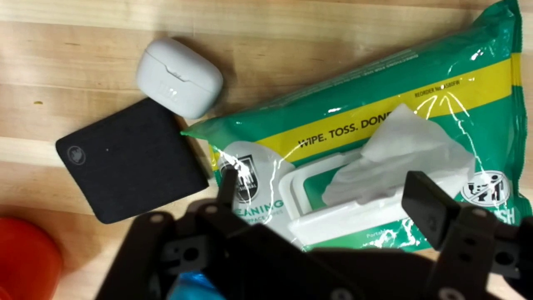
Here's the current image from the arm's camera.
How wide must the gripper open to fit around the pale earbud case located at (179, 77), in cm?
6.1
Depth check: which is nearer the camera, the pale earbud case located at (179, 77) or the crumpled white wipe located at (387, 166)?
crumpled white wipe
What is the distance between the camera and the black wallet located at (133, 162), in cm?
26.7
